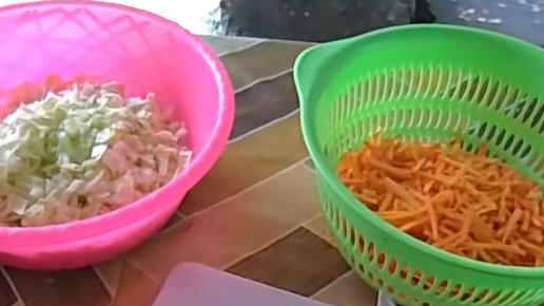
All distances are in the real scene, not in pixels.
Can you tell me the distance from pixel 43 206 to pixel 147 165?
0.292ft

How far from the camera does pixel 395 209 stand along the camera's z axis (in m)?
0.44

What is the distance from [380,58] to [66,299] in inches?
11.00

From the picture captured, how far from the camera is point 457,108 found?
20.20 inches

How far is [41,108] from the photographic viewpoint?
0.45 metres

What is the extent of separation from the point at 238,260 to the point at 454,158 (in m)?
0.18

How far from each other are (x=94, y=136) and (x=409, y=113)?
0.25m

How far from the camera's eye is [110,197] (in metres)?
0.42

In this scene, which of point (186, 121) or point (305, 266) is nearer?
point (305, 266)

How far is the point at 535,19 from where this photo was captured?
7.840 feet

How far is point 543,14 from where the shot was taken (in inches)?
94.72

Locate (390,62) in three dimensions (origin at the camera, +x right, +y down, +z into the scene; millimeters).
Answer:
(89, -67, 469)

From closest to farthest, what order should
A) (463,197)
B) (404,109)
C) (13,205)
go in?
1. (13,205)
2. (463,197)
3. (404,109)

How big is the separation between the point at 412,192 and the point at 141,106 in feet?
0.72

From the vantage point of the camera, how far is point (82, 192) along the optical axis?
0.41 metres

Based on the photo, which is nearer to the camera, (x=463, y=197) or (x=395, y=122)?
(x=463, y=197)

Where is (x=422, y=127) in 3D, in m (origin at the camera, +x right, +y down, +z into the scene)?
(0.124, -0.021, 0.515)

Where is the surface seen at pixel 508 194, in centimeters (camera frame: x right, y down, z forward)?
(17.3, 3.1, 45.7)

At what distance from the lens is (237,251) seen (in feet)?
1.51

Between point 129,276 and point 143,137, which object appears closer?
point 129,276

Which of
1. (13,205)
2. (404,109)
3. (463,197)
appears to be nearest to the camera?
(13,205)

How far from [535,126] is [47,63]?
15.77 inches

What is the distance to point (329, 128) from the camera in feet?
1.54
